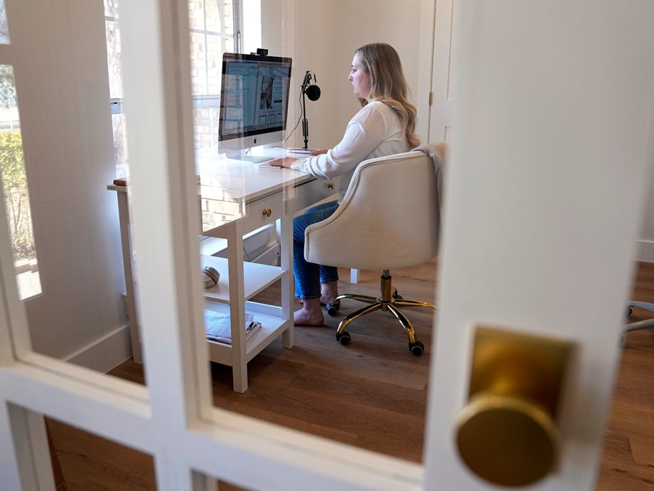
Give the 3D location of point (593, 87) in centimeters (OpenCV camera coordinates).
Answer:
(13, -8, 27)

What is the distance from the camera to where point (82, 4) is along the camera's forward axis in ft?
6.11

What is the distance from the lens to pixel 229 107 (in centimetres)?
237

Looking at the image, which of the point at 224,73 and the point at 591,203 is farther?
the point at 224,73

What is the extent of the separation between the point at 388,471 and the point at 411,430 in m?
1.56

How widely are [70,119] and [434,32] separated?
2.59 metres

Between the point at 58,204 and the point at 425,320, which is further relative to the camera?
the point at 425,320

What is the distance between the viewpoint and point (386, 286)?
8.66 feet

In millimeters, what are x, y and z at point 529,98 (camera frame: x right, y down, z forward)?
(103, -75, 282)

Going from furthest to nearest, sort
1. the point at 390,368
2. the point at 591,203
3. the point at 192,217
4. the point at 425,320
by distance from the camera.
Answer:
the point at 425,320
the point at 390,368
the point at 192,217
the point at 591,203

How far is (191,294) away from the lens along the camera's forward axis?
42 cm

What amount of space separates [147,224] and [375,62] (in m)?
2.26

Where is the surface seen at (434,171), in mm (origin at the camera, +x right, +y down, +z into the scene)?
(420, -290, 2173)

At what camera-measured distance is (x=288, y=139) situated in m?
3.12

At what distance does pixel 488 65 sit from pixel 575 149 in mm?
61

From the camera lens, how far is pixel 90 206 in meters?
1.99

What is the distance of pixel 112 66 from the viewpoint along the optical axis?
2.04 m

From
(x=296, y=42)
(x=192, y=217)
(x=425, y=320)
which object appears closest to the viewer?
(x=192, y=217)

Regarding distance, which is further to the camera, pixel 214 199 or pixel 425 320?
pixel 425 320

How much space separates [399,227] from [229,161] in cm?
88

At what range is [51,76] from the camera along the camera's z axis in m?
1.78

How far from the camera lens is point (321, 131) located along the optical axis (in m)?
3.82

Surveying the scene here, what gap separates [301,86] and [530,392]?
3.24 m
